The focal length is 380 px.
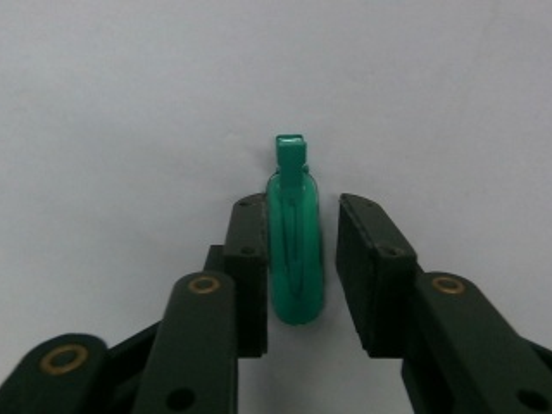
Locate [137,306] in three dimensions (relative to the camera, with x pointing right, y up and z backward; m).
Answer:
(-0.043, -0.031, -0.115)

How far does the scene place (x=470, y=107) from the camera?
11.4cm

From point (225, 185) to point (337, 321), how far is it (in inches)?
2.10

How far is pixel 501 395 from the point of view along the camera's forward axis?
47 mm

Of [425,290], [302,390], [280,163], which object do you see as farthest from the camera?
[302,390]

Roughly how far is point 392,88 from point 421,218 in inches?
1.59

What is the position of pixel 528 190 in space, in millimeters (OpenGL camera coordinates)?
(78, 5, -116)

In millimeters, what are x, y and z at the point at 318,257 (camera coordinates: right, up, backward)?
(11, -13, -95)

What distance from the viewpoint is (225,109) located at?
11.2cm

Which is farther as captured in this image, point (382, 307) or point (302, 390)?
point (302, 390)

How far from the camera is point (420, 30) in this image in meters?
0.112

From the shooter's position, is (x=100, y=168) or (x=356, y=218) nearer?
(x=356, y=218)

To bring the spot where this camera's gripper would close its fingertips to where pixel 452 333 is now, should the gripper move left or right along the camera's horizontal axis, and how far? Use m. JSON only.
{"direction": "right", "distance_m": 0.019}

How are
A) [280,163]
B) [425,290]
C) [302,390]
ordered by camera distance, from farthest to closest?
[302,390], [280,163], [425,290]

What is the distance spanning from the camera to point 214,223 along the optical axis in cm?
11.4

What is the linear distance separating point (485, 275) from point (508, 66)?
0.211 ft

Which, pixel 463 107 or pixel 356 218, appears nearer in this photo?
pixel 356 218

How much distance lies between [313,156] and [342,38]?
3.6 cm

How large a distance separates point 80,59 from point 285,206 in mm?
76

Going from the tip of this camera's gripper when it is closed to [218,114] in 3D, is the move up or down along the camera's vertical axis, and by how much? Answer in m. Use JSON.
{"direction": "up", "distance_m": 0.034}

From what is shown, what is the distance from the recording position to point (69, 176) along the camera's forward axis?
112 millimetres

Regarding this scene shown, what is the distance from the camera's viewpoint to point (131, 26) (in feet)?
0.359

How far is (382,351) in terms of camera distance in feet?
0.255

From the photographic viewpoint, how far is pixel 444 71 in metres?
0.113

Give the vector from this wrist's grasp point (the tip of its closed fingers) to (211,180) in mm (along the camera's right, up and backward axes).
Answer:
(-28, 14, -1)

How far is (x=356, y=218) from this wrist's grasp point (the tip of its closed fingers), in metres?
0.029

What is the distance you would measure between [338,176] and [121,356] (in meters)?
0.077
